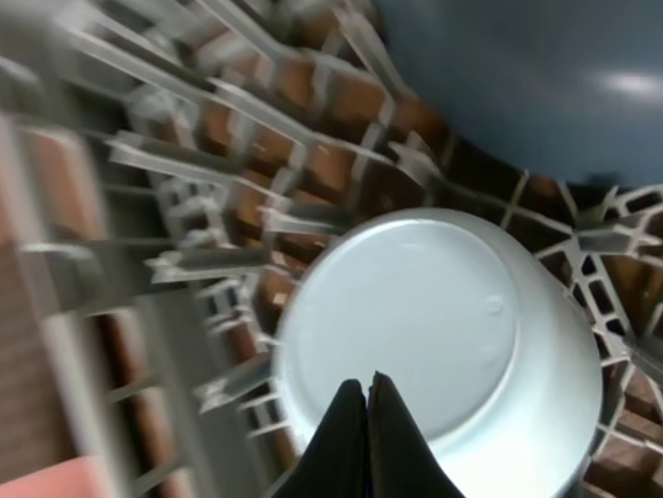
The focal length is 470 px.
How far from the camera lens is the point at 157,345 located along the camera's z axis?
237 millimetres

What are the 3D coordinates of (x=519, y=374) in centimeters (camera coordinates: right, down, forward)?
(5.3, 3.5, 12.9)

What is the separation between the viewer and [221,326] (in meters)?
0.274

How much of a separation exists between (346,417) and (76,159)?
222 millimetres

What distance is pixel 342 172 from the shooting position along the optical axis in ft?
0.851

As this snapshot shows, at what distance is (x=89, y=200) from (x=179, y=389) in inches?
4.08

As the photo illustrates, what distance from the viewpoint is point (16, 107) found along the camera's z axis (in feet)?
0.735

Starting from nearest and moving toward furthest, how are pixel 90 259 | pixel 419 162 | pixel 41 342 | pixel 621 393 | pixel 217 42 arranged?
pixel 419 162, pixel 621 393, pixel 90 259, pixel 217 42, pixel 41 342

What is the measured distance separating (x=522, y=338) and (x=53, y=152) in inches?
8.80

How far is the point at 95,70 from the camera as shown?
0.905ft

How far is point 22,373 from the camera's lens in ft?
1.124

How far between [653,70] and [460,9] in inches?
2.33

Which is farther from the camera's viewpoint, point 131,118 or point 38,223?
point 131,118

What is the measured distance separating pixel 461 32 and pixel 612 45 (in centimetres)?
4.4

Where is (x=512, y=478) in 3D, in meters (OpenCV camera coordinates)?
(0.052, 0.066, 0.133)

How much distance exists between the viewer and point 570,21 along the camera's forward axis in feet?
0.431

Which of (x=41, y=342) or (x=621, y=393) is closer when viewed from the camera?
(x=621, y=393)

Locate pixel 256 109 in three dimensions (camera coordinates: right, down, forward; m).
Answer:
(-0.032, -0.059, 0.202)

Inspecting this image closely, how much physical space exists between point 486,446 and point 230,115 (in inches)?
8.50

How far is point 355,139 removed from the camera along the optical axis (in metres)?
0.253

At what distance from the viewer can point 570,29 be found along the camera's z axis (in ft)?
0.432

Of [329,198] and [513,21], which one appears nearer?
[513,21]

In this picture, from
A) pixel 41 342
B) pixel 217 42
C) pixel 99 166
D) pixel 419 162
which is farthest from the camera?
pixel 41 342
